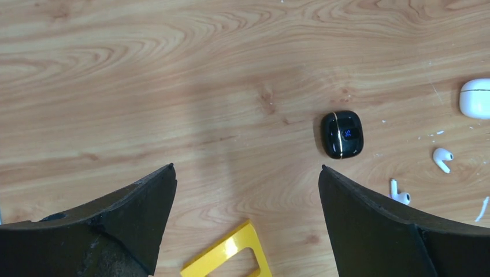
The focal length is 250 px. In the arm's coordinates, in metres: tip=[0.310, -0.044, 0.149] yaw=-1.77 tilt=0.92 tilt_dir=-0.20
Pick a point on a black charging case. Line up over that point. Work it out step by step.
Black charging case: pixel (342, 138)
Going straight down, the gripper lands at: (246, 159)
Error right in the image ~ 0.103 m
Error up in the image ~ 0.024 m
Image right, in the arm's axes = (cos(yaw), sin(yaw)) = (cos(-1.77), sin(-1.77)) = (-0.198, -0.980)
Image up, in the arm's axes = (-sin(yaw), cos(yaw)) = (0.980, -0.198)
Move = error right * image right + error up * image up = 0.103 * (-0.198, -0.980) + 0.024 * (0.980, -0.198) = (0.003, -0.106) m
Target = tip + move = (0.310, -0.044) + (0.003, -0.106) = (0.313, -0.150) m
Length of the move = sqrt(0.003**2 + (-0.106)**2) = 0.106 m
Lined up already (within 0.02 m)? 0.106 >= 0.02, so no
